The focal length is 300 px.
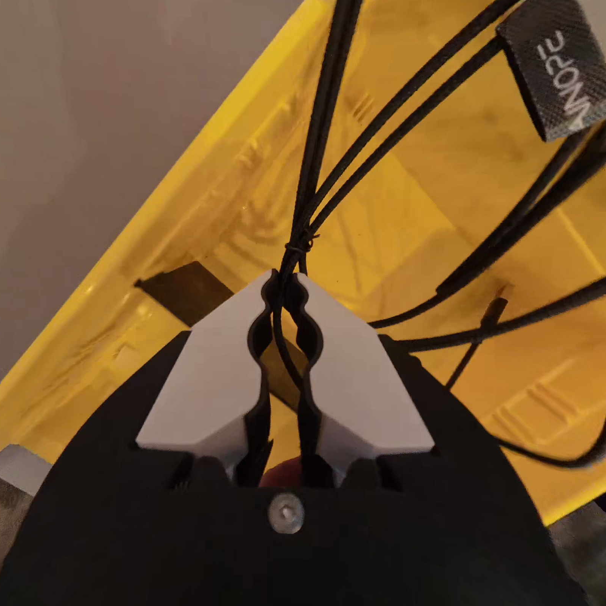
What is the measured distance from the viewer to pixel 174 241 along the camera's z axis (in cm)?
12.7

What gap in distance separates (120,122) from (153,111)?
0.82 inches

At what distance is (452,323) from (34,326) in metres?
0.295

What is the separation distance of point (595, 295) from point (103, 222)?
0.785 feet

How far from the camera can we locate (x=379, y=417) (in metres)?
0.071

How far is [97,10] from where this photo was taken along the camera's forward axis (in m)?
0.155

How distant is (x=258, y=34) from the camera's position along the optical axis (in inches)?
6.48

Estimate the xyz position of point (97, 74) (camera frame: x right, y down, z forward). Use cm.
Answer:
(-11.6, -12.8, 16.4)

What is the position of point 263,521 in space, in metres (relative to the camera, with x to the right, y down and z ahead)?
(-0.007, 0.035, 0.048)

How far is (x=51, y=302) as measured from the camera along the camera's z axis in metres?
0.201

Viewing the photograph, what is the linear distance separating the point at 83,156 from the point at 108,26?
6.9 cm

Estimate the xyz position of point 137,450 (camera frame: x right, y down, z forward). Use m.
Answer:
(-0.034, 0.030, 0.060)

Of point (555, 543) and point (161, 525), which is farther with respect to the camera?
point (555, 543)

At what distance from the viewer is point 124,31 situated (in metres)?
0.159

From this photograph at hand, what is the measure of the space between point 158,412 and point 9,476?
30.6 centimetres

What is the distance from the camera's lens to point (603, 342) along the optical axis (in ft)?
0.551

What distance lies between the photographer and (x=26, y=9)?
153 mm

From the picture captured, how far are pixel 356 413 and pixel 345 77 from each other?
0.523 feet

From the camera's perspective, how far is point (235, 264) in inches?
7.86
